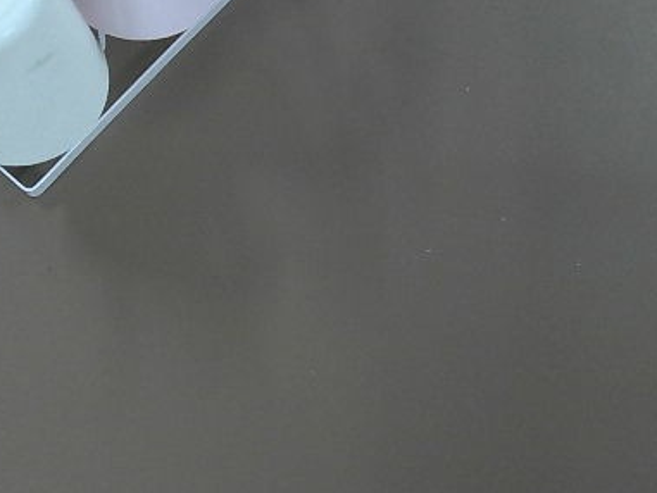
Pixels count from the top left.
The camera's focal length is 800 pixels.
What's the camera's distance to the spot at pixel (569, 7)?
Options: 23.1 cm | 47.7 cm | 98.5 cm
47.7 cm

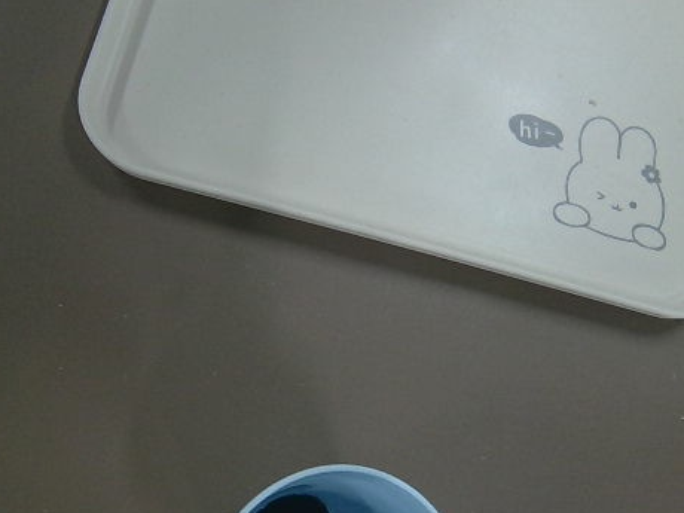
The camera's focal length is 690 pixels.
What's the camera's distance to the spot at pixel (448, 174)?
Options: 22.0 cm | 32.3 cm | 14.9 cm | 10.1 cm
32.3 cm

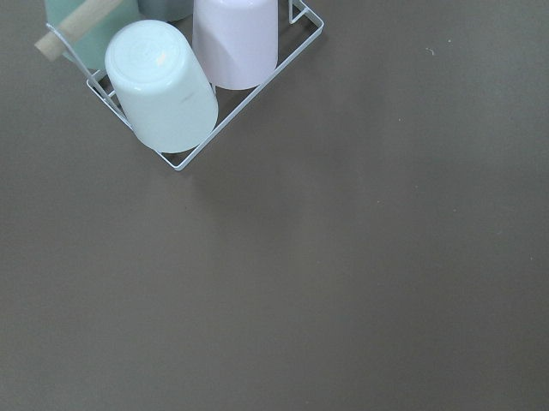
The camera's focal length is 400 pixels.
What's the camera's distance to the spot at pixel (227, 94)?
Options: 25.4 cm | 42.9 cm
42.9 cm

